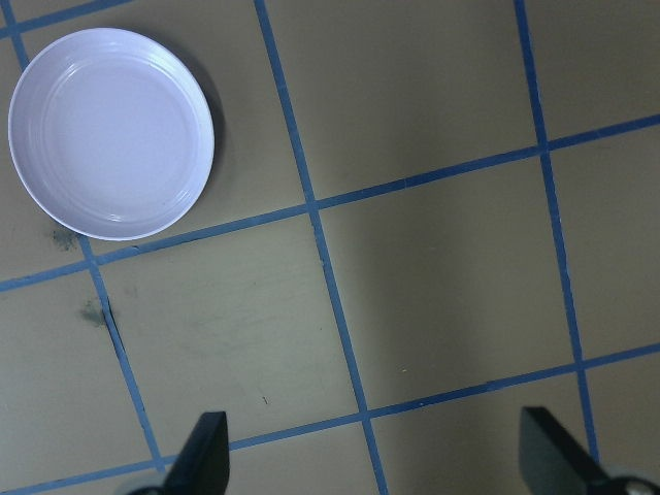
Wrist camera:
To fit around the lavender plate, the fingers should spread 19.7cm.
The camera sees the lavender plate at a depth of 47.5cm.
